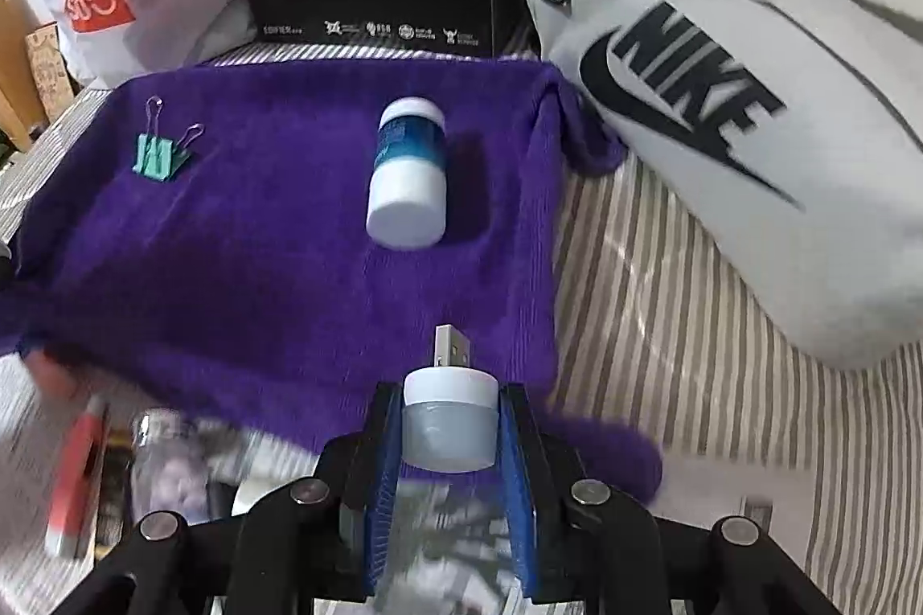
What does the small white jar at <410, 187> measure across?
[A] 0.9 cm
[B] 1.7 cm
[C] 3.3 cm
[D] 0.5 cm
[C] 3.3 cm
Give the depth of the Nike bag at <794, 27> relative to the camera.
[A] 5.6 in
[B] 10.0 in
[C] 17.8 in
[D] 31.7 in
[A] 5.6 in
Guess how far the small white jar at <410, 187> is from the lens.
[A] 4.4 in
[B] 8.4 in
[B] 8.4 in
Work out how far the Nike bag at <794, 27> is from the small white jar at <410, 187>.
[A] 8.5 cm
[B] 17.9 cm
[B] 17.9 cm
